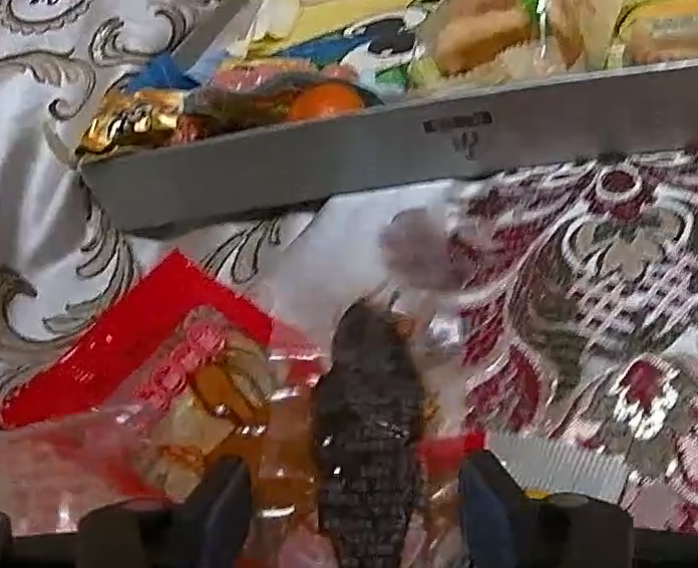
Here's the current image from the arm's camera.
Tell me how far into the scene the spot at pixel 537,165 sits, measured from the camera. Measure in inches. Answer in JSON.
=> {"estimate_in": 9.7}
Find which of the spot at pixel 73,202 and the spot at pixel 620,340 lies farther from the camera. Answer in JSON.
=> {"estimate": "spot at pixel 73,202"}
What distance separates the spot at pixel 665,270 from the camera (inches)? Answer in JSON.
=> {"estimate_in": 7.6}
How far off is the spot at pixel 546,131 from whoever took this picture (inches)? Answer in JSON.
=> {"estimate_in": 9.4}
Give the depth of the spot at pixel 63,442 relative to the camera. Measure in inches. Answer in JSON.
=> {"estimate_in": 6.2}
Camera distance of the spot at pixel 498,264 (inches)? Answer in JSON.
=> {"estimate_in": 8.7}
